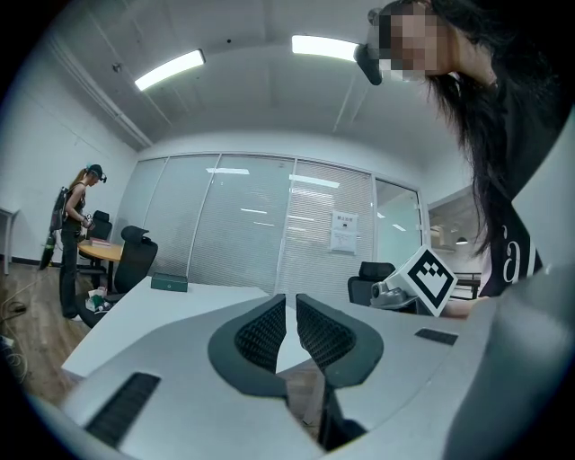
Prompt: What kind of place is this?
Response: It is an office room with a glass partition and a wood-look floor.

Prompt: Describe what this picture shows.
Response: A wide-angle view past a gripper's dark jaws shows an office with white tables, black chairs and a glass partition, with one person close by on the right and another standing at the far left.

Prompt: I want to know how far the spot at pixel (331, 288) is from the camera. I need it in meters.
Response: Estimated at 1.37 metres.

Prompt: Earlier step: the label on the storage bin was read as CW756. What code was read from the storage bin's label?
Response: The code was CW756.

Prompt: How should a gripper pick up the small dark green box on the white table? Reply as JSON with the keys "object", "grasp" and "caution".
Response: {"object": "dark green box", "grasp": "close the jaws on two opposite sides and lift straight up", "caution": "use gentle force and keep it level in case it holds something"}

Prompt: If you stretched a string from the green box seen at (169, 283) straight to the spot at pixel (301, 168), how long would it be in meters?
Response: Best guess: 1.76 metres.

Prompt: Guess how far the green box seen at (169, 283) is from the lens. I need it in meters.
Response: Roughly 0.66 metres from the viewpoint.

